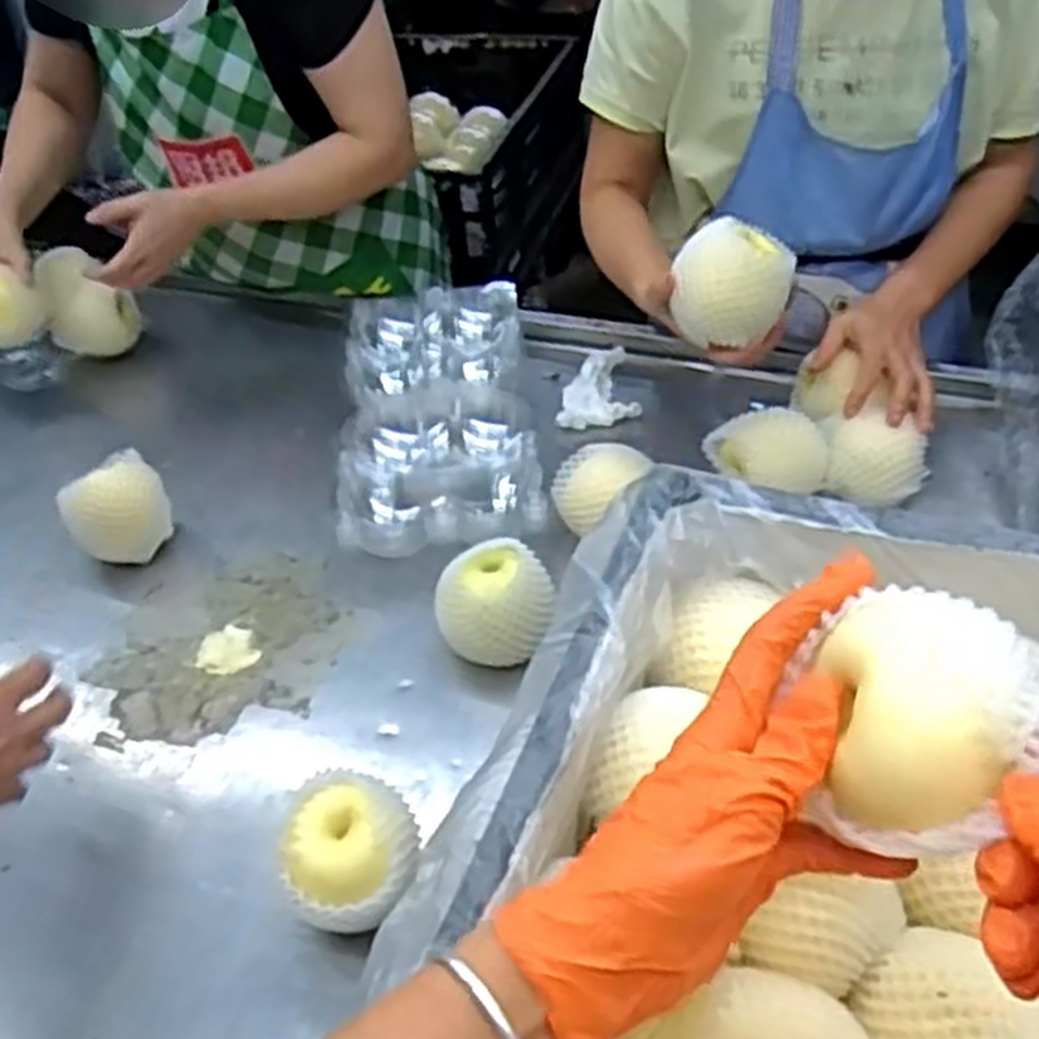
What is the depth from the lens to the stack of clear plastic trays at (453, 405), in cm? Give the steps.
Opposite edges: (441, 287), (441, 544)
Physical span across the view ≈ 26.2 cm
Span in pixels = 544 − 287 = 257 px
Focal length ≈ 1040 px
Depth = focal length × physical span / span in pixels = 1040 × 26.2 / 257 = 106.0 cm
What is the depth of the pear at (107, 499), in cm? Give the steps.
Opposite edges: (91, 470), (150, 562)
Physical span across the view ≈ 10.3 cm
Span in pixels = √((150 − 91)² + (562 − 470)²) = 109 px
Depth = focal length × physical span / span in pixels = 1040 × 10.3 / 109 = 98.3 cm
